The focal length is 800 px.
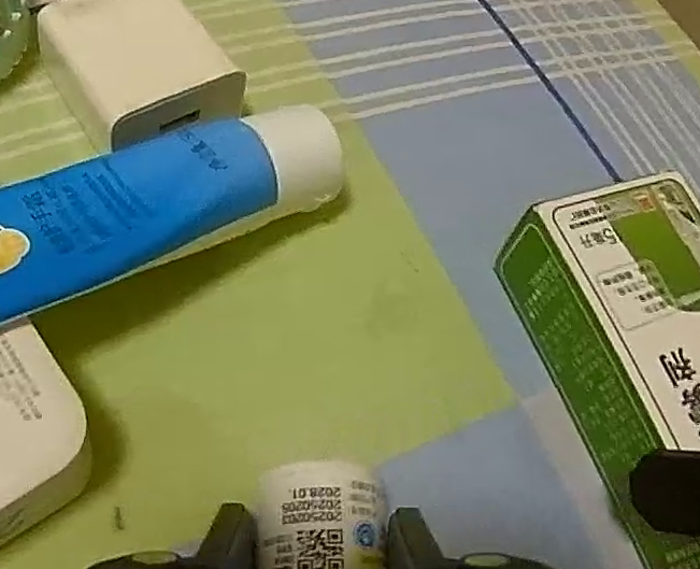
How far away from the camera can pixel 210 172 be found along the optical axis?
0.606 feet

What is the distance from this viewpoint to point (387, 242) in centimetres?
22.4

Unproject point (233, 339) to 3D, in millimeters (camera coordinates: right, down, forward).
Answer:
(-29, 14, 199)

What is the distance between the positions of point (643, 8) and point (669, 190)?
5.52 inches

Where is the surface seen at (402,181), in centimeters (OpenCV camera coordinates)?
(1.6, -3.1, 23.6)

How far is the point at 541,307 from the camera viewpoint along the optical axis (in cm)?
20.8

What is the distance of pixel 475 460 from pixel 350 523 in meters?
0.063

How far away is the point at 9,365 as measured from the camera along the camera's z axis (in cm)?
15.3

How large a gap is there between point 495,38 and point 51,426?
20.7cm

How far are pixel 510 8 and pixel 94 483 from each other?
8.87 inches

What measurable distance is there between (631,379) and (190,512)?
10.8cm

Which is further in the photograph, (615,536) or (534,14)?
(534,14)

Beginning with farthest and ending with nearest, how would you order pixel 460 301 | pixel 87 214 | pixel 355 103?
pixel 355 103, pixel 460 301, pixel 87 214

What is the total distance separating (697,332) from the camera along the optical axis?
192 millimetres

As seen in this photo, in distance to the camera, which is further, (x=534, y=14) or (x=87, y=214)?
(x=534, y=14)

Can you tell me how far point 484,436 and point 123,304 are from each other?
0.320 feet

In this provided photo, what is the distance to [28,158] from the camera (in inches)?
8.36

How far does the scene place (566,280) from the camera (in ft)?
0.641

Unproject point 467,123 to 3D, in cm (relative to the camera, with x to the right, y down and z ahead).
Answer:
(3.8, -5.2, 25.4)

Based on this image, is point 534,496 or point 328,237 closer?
point 534,496

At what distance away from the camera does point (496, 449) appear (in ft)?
0.657

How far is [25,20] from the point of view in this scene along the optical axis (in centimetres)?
21.8

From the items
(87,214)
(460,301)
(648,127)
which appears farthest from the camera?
(648,127)
